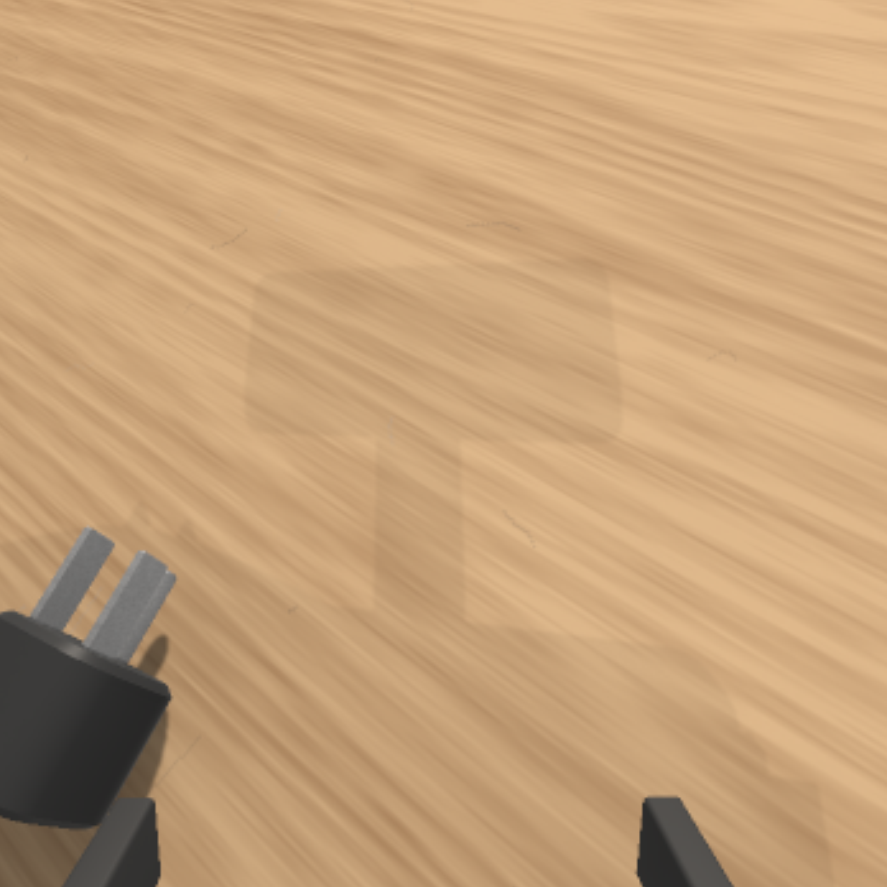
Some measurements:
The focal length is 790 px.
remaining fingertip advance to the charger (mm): 20
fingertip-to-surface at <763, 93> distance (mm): 151
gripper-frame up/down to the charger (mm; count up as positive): 10
